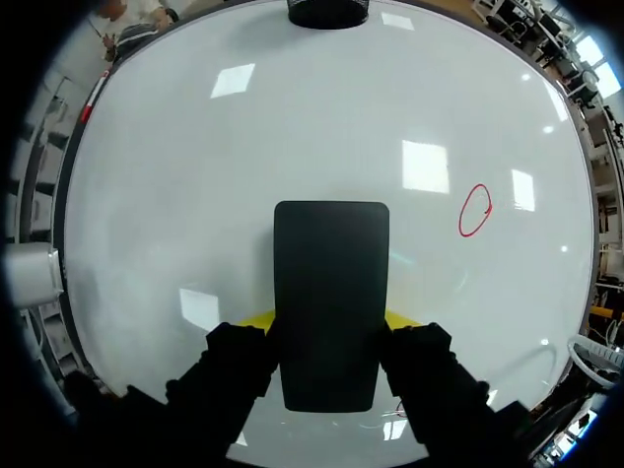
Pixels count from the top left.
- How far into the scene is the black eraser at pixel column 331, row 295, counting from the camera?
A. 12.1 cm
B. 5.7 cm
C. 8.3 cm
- C
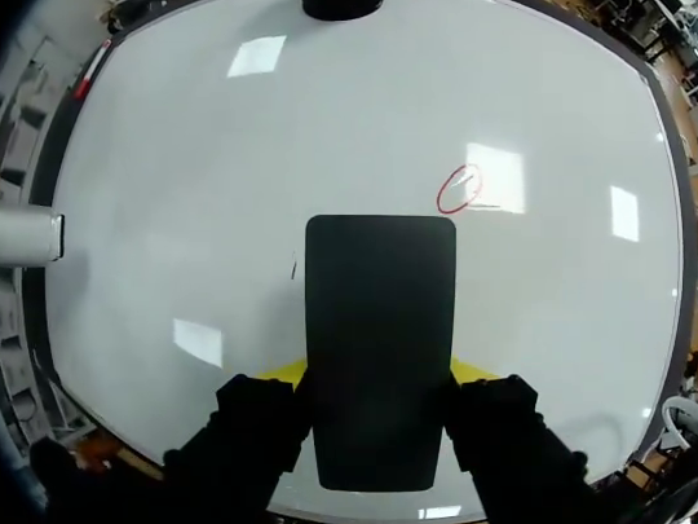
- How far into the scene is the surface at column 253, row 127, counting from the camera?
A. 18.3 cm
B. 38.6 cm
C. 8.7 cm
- A
